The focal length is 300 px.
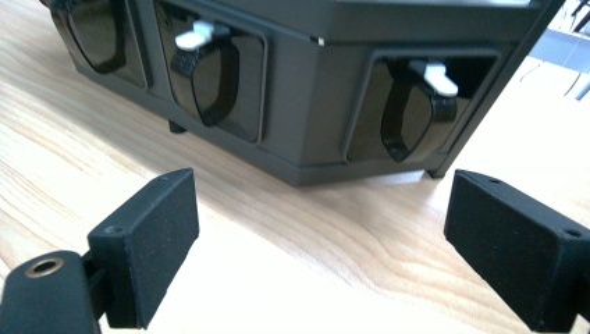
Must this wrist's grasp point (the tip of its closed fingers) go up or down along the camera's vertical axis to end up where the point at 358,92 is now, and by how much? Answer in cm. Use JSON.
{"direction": "up", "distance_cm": 4.1}

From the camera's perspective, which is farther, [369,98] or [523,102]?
[523,102]

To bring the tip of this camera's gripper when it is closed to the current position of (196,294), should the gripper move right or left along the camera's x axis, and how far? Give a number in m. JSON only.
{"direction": "left", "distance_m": 0.054}

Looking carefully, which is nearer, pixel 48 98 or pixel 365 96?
pixel 365 96

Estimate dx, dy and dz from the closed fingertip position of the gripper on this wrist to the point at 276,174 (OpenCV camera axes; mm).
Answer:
(-20, -2, 74)

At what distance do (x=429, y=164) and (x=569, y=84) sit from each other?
6.144 ft

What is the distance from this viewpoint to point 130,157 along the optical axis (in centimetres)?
19.2

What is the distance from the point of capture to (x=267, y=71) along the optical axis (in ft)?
0.46

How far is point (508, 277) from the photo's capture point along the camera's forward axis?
73mm

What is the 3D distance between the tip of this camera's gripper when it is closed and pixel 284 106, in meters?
0.05

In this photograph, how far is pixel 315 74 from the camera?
129 millimetres

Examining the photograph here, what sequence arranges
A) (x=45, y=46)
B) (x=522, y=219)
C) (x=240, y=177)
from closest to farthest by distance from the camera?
(x=522, y=219) < (x=240, y=177) < (x=45, y=46)

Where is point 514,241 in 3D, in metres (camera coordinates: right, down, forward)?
(0.052, 0.018, 0.071)

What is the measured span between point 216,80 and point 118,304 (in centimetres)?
11.4

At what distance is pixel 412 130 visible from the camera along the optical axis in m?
0.15

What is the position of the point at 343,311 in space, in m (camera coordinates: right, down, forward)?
(0.023, 0.068, 0.143)

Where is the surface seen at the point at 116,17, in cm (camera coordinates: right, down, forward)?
(-10.3, -8.6, 17.3)

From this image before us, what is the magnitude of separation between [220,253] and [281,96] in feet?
0.28

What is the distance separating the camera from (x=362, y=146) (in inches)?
6.65

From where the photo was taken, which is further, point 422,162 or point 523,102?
point 523,102

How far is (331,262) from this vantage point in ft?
0.52

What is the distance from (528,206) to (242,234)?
0.13 m

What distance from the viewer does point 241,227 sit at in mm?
168

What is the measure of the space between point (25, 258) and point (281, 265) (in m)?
0.12

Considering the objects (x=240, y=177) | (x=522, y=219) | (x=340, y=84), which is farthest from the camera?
(x=240, y=177)

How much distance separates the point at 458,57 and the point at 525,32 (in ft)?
0.12

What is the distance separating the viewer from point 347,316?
141 millimetres
